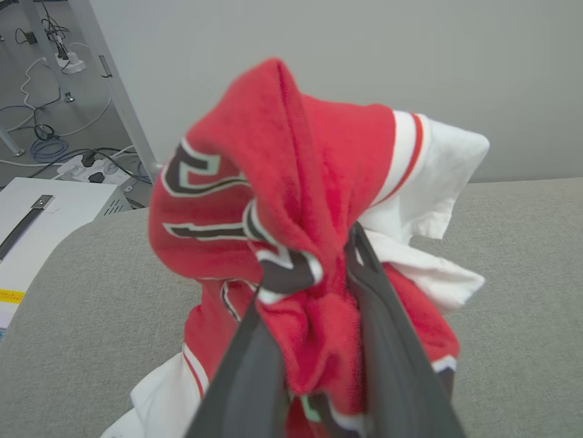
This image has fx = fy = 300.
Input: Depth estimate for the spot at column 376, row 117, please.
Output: 0.10 meters
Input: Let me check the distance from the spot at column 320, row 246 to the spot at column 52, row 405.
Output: 0.31 meters
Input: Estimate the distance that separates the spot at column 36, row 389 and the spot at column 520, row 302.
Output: 0.45 meters
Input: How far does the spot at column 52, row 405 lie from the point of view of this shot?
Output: 0.25 meters
